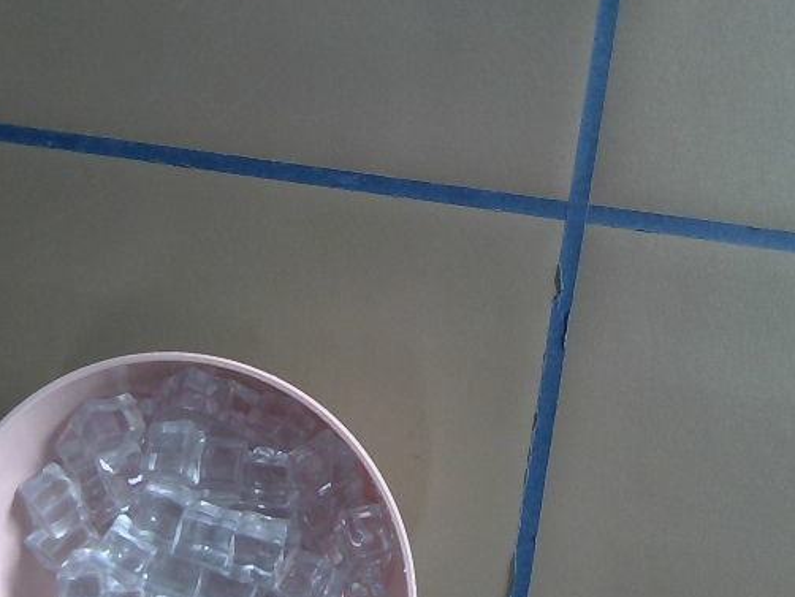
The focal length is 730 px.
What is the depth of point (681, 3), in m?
0.382
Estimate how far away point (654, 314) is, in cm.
38.0
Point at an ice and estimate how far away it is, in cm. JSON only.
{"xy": [174, 442], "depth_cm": 33.3}
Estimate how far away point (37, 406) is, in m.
0.306
